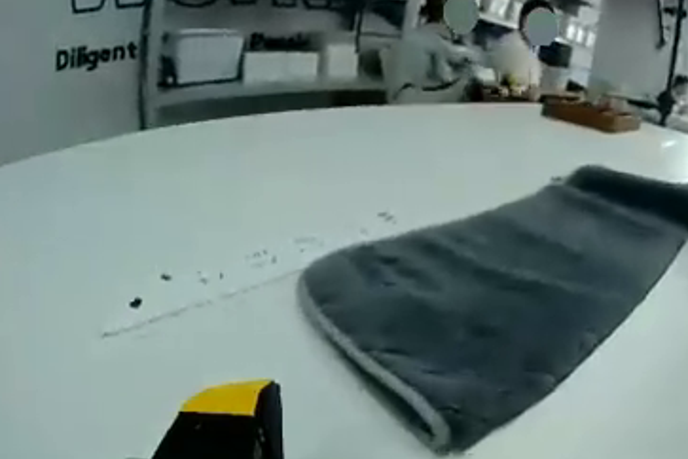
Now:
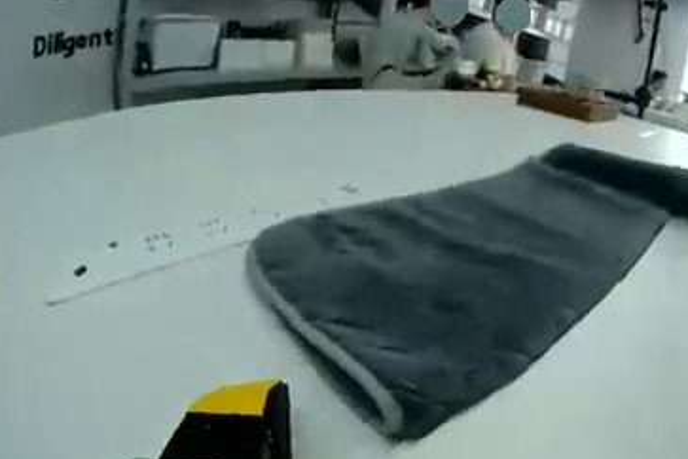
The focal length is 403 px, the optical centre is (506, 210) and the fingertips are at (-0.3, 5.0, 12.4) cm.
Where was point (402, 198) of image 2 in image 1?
[437, 227]
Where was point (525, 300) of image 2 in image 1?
[551, 324]
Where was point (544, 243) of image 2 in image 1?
[567, 268]
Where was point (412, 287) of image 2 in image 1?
[447, 314]
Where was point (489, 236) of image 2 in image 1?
[517, 262]
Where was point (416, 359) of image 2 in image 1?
[454, 381]
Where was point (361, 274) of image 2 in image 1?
[405, 304]
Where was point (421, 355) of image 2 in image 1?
[458, 378]
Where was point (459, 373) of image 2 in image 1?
[494, 393]
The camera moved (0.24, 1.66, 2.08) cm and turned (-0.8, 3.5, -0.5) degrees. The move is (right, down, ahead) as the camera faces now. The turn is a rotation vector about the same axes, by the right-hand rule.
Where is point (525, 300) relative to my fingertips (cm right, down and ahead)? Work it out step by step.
Match in image 1: (551, 324)
Lens distortion: too large to triangulate
Depth ≈ 20.7 cm
Right of the camera = (x - centre x) · depth / focal length = (525 - 506) · 20.7 / 403 = 1.0 cm
Down from the camera = (y - centre y) · depth / focal length = (300 - 210) · 20.7 / 403 = 4.6 cm
From the fingertips = (right, down, depth) - fingertips = (1.0, 4.6, 20.7) - (-0.3, 5.0, 12.4) = (1.3, -0.4, 8.3) cm
Between the fingers? no
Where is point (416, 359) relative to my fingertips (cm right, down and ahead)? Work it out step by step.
Match in image 1: (454, 381)
Lens distortion: too large to triangulate
Depth ≈ 15.1 cm
Right of the camera ≈ -3.6 cm
Down from the camera ≈ 6.0 cm
From the fingertips = (right, down, depth) - fingertips = (-3.6, 6.0, 15.1) - (-0.3, 5.0, 12.4) = (-3.3, 1.0, 2.7) cm
Between the fingers? no
